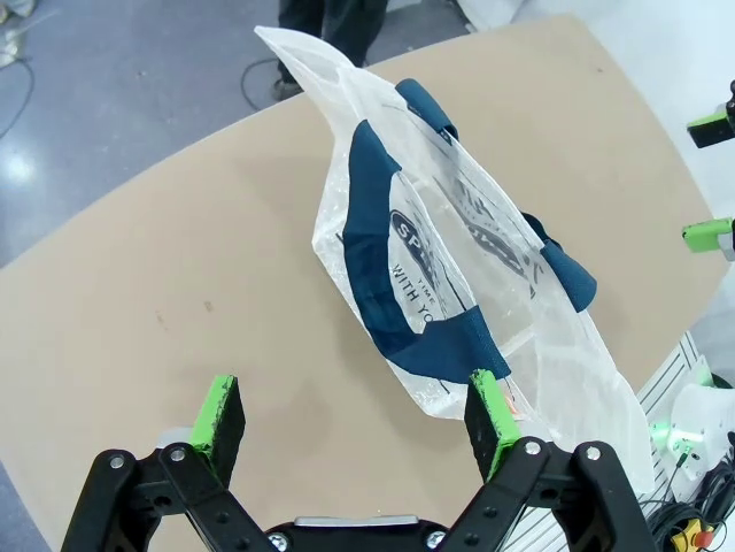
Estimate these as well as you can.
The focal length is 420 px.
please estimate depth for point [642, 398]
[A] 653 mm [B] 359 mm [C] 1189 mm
A
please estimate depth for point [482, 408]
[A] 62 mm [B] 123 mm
B
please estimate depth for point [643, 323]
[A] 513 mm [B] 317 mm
A
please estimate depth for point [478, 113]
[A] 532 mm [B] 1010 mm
A
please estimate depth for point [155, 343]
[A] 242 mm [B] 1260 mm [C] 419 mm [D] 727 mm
C
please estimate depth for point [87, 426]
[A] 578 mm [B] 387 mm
B
